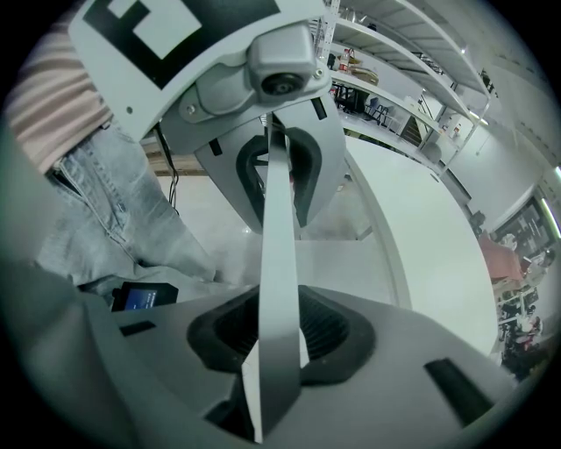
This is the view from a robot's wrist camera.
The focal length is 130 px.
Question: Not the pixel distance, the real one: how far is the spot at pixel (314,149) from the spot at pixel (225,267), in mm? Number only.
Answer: 972

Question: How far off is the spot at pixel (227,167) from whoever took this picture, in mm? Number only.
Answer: 79

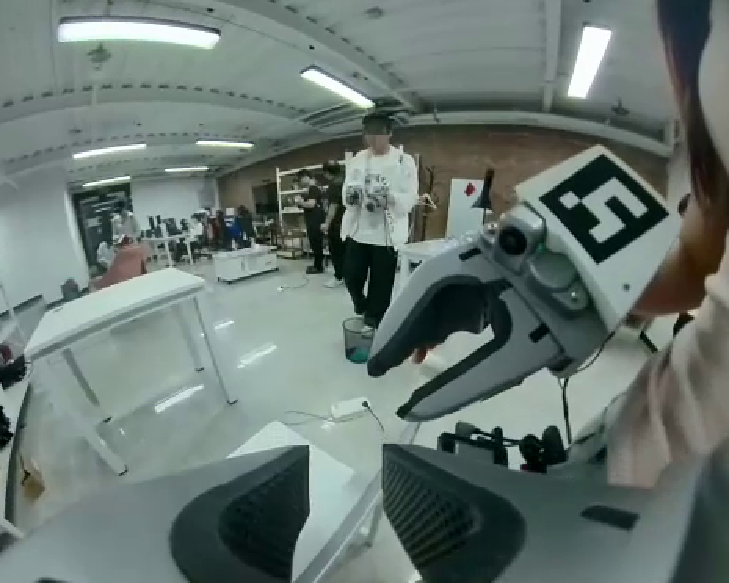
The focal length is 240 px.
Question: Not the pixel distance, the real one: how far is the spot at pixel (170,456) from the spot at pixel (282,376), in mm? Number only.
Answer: 848

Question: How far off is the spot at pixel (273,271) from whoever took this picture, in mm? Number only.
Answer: 4002

